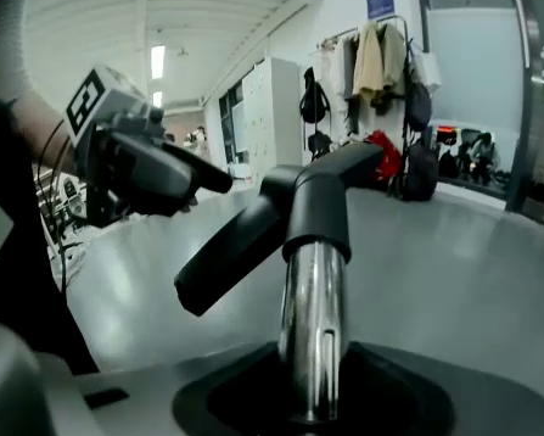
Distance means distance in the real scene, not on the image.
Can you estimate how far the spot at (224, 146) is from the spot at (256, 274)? around 648.3 cm
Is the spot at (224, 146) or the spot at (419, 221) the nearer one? the spot at (419, 221)
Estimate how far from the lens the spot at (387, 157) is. around 122.4 cm
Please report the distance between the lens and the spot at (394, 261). around 51.6 cm
